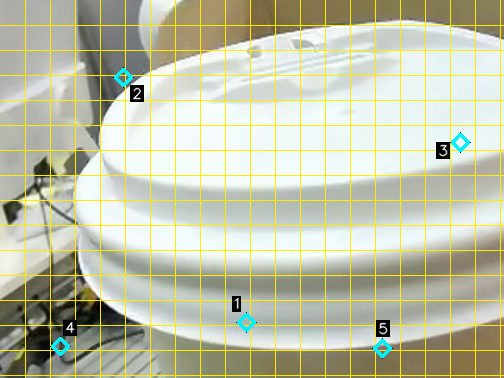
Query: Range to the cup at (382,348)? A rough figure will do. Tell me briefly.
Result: Close to 7 cm.
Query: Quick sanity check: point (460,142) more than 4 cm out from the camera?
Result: Yes
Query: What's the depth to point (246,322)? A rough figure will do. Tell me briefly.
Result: 7 cm.
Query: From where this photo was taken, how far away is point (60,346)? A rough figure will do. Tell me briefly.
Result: Roughly 83 cm.
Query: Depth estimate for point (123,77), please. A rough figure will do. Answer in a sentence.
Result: Its depth is about 366 cm.
